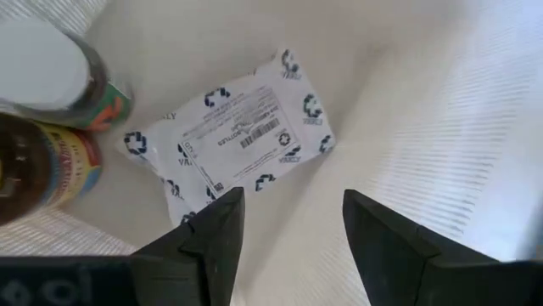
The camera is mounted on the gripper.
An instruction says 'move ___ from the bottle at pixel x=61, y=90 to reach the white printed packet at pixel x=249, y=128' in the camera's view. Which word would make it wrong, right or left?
left
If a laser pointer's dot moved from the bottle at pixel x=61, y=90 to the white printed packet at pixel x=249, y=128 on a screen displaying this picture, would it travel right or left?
right
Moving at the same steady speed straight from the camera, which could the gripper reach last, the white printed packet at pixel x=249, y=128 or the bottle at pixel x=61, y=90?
the white printed packet
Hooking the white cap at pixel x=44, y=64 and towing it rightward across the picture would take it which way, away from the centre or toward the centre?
toward the centre
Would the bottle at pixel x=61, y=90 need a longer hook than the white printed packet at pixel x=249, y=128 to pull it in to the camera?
no
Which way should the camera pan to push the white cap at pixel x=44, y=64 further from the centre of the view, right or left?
right
